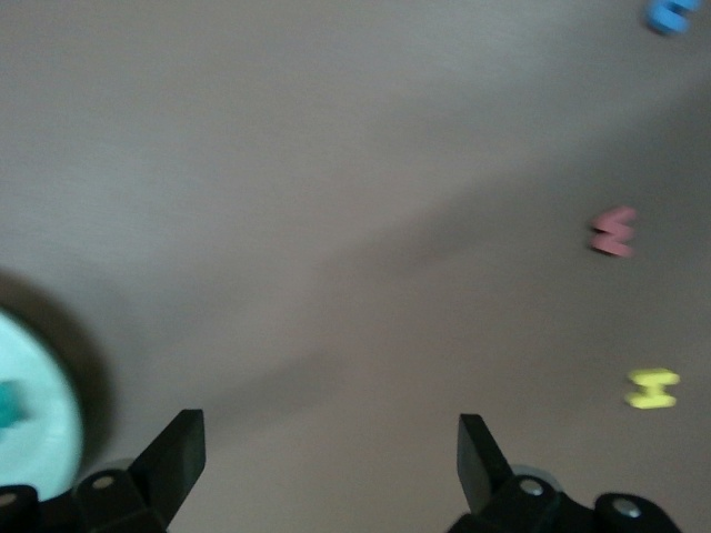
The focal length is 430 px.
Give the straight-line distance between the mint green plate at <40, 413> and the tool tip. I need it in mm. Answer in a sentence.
The gap between the jaw tips and the mint green plate at <40, 413> is about 254 millimetres.
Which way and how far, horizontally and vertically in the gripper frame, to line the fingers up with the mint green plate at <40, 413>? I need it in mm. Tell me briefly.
Move 212 millimetres left and 49 millimetres down.
